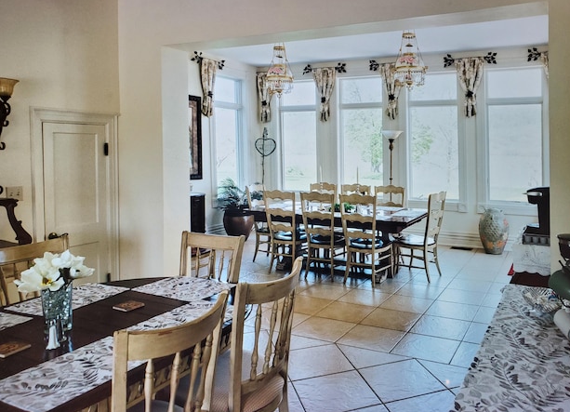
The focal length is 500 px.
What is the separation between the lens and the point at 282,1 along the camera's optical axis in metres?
3.75

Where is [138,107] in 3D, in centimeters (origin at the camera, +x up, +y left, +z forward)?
(89, 132, 444)

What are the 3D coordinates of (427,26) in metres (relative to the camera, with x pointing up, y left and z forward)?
(1.29, -1.02, 3.57)

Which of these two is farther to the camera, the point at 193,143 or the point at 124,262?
the point at 193,143

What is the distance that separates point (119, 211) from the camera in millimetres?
4610

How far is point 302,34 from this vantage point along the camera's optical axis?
12.5 ft

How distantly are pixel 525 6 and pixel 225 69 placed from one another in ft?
21.0

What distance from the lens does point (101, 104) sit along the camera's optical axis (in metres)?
4.37

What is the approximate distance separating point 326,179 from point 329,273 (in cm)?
337

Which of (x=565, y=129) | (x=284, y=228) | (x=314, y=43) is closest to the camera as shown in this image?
(x=565, y=129)

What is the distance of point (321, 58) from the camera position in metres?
8.72

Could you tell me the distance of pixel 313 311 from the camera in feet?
15.6

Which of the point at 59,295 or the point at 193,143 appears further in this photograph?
the point at 193,143

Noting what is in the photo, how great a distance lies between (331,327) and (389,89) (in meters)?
5.43

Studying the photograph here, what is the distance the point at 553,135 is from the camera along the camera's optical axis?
2.95 meters

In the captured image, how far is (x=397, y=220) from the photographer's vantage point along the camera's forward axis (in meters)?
5.62

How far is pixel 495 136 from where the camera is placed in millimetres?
8033

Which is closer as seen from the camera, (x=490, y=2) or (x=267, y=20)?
(x=490, y=2)

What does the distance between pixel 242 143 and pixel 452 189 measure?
3912mm

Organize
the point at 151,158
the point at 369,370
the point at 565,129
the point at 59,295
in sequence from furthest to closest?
1. the point at 151,158
2. the point at 369,370
3. the point at 565,129
4. the point at 59,295

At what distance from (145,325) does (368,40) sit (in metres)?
6.31

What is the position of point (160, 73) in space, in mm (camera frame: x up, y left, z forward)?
(1150, 1085, 4309)

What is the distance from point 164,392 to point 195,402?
0.83 meters
